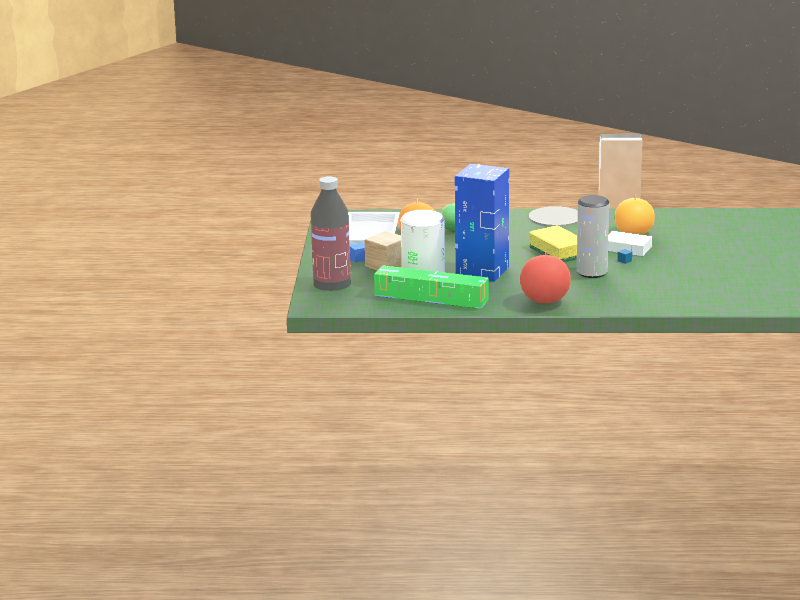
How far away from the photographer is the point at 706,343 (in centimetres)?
458.8

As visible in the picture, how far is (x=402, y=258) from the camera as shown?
323.6 centimetres

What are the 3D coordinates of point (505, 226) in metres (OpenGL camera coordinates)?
(0.180, 0.125, -3.247)

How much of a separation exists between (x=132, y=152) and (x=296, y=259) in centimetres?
111.2

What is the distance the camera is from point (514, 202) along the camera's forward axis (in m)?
5.54

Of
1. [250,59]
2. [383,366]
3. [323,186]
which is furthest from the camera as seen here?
[250,59]

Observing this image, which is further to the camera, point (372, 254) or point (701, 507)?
point (701, 507)

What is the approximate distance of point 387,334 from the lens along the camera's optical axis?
4674 millimetres

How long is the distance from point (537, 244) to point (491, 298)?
0.747ft

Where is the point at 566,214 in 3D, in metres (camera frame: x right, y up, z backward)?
(0.308, 0.158, -3.523)

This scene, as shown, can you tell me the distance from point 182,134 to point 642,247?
3.12 metres

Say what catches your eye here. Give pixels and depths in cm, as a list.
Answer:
- box (482, 221): 320.1 cm
- can (423, 240): 319.7 cm

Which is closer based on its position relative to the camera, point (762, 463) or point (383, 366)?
point (762, 463)

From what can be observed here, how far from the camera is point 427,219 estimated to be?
320.6 centimetres

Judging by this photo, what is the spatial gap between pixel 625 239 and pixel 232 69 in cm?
376.7

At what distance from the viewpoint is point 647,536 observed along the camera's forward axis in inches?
147.18

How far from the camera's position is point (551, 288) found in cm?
310.2

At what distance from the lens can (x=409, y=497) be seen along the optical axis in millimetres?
3904
